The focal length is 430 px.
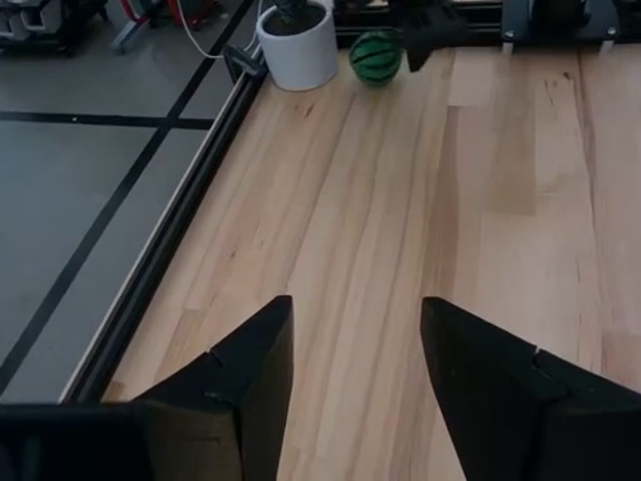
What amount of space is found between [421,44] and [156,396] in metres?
0.394

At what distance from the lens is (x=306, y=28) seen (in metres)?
0.526

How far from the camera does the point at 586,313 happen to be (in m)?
0.334

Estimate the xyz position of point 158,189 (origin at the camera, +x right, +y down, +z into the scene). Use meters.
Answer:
(-0.662, -0.210, 1.766)

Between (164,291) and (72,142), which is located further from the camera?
(72,142)

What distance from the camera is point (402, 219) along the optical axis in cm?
41.7

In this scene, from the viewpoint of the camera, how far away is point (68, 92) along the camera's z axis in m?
2.347

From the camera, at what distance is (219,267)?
0.424 meters

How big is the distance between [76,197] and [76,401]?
1726mm

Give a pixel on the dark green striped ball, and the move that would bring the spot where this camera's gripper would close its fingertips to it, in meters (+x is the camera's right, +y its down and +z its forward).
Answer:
(377,59), offset (0.057, -0.232, 0.398)

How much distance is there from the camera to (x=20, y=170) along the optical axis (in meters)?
2.015

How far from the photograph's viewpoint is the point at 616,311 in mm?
330

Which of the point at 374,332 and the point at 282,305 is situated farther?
the point at 374,332

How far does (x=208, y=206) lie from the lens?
0.475 meters

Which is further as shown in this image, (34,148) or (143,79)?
(143,79)

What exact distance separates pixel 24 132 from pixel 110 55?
2.251 feet

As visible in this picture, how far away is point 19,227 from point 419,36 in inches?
76.57

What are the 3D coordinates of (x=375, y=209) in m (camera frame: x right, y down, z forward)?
(0.055, -0.031, 0.430)
